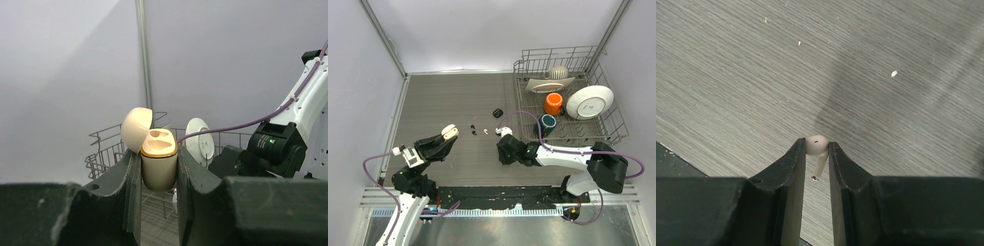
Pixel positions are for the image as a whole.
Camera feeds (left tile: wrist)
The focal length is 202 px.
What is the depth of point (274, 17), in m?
0.697
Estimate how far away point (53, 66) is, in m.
0.689
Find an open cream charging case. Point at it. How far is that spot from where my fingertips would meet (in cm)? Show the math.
Where the fingertips would meet: pixel (159, 148), depth ~ 14.9 cm
Open cream charging case: pixel (158, 172), depth ~ 11.6 cm
Forward = object depth - fingertip depth = 11.6 - 14.9 = -3.3 cm
Right of the fingertips ~ 0.0 cm
Down from the fingertips ~ 1.0 cm
Straight-line distance = sqrt(forward**2 + right**2 + down**2) = sqrt((-3.3)**2 + 0.0**2 + 1.0**2) = 3.4 cm
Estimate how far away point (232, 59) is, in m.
0.806
